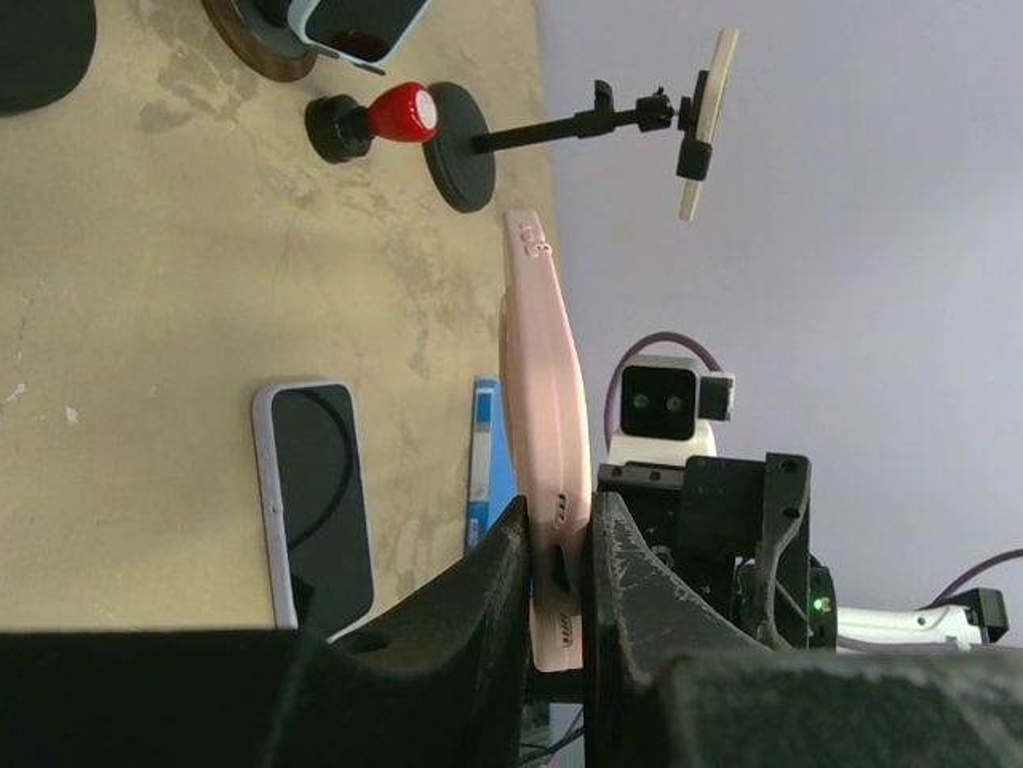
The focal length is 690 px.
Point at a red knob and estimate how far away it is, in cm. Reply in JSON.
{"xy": [402, 112], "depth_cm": 41.5}
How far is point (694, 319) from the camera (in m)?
0.877
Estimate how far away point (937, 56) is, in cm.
77.6
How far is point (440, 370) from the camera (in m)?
0.565
